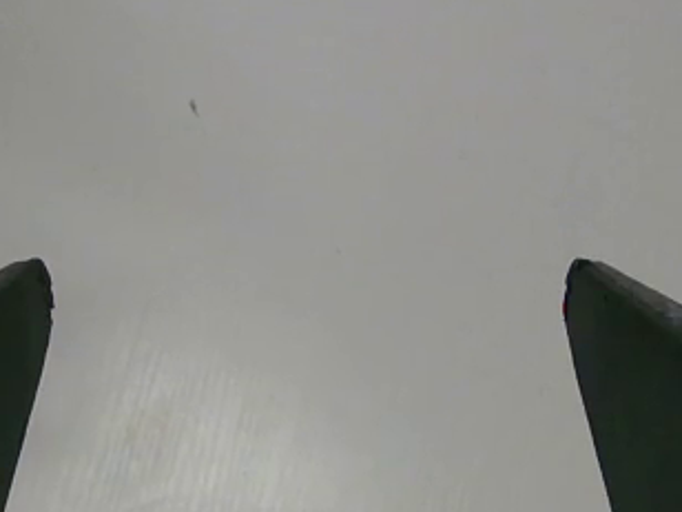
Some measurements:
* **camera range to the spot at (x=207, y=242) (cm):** 35.6
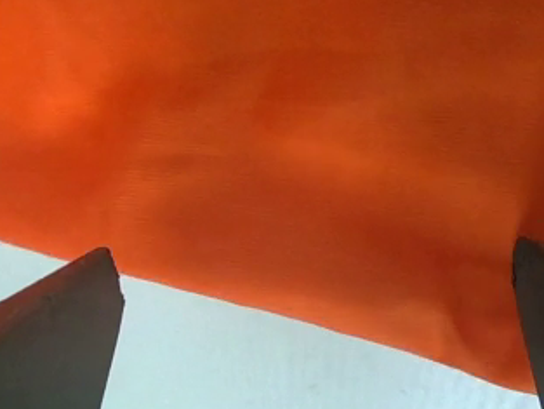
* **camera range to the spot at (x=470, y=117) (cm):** 13.4
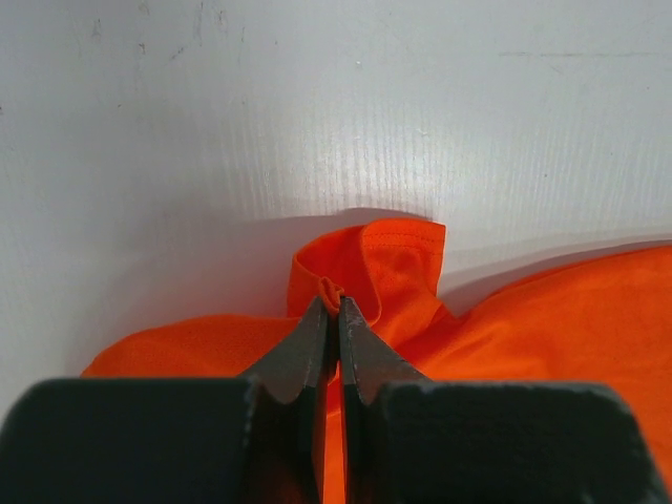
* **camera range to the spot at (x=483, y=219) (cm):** 20.9
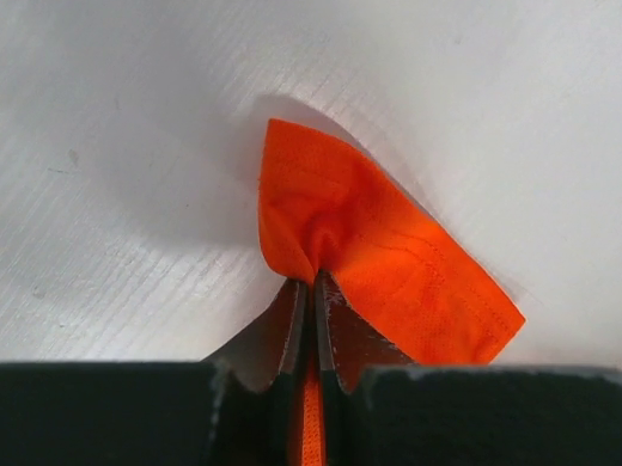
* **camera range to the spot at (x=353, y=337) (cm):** 9.0
